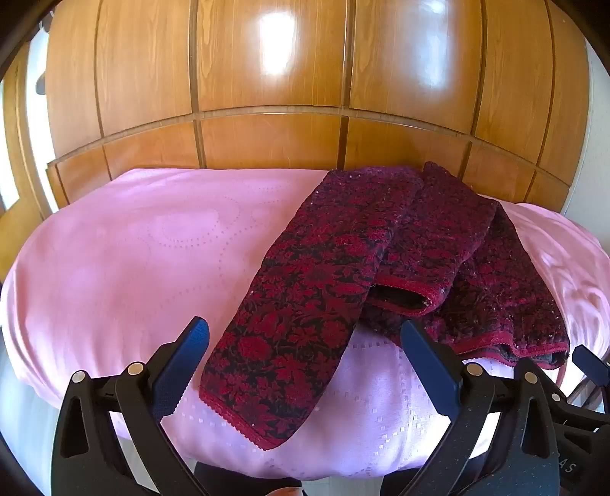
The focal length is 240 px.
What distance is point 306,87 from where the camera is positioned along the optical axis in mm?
403

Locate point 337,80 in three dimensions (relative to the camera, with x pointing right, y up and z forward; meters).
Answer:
(0.069, 0.362, 0.383)

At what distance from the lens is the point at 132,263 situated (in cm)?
27.6

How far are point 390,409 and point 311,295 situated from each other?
12.4 centimetres

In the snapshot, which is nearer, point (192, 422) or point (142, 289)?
point (192, 422)

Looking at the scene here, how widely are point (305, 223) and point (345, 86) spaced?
1.144 ft

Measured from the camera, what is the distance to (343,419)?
0.15 metres

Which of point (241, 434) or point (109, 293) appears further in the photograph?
point (109, 293)

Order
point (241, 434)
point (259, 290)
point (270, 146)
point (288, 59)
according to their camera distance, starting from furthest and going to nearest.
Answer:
point (270, 146), point (288, 59), point (259, 290), point (241, 434)

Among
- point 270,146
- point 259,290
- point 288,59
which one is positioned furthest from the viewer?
point 270,146

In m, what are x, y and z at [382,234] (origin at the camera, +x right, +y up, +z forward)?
(0.076, 0.021, 0.217)

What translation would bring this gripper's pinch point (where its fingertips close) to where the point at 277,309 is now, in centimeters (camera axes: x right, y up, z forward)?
(-2.1, -0.9, 5.4)

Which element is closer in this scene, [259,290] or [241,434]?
[241,434]

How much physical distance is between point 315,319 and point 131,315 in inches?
8.36

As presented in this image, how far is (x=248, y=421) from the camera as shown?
12.9 cm

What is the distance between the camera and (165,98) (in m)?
0.43

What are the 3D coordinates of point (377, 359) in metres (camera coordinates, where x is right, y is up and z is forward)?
(0.067, -0.095, 0.193)

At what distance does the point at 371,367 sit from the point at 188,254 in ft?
0.87

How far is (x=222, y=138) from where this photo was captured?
0.52m

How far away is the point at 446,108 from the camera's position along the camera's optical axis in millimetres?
387

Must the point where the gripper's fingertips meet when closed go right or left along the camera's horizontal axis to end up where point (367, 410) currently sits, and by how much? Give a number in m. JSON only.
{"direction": "right", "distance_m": 0.053}

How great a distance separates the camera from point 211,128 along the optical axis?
0.50m

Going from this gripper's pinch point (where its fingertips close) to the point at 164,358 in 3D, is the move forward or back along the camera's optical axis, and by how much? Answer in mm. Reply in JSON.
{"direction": "back", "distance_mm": 59}

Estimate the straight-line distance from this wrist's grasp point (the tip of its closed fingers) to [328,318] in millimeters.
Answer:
45

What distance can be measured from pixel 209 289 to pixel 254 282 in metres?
0.07

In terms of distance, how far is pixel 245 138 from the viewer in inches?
20.27

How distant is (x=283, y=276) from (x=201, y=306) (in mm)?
102
